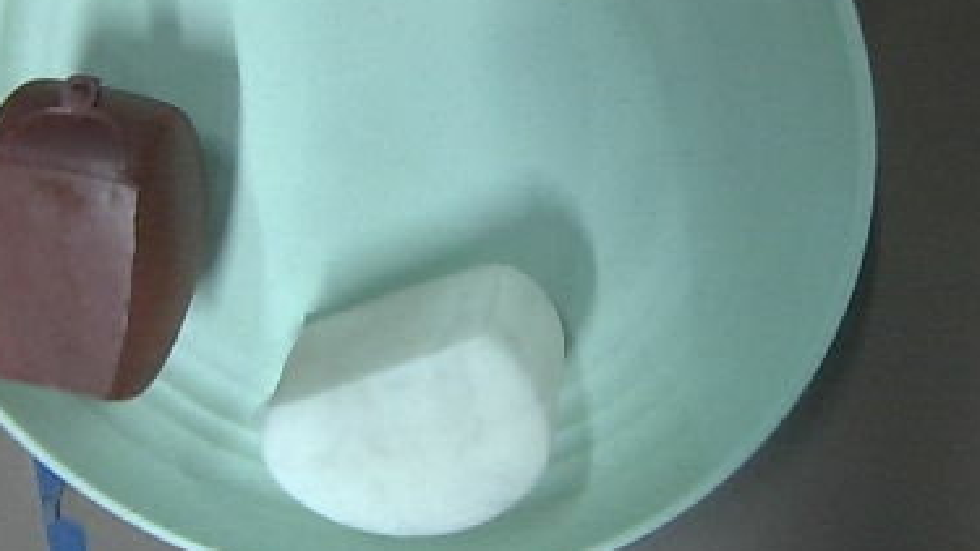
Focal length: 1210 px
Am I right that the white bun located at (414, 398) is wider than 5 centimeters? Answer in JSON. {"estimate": true}
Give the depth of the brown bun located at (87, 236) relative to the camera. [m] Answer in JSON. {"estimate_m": 0.222}
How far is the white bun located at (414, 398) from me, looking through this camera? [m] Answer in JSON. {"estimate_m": 0.232}
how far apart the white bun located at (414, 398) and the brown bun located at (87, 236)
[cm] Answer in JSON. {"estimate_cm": 6.7}
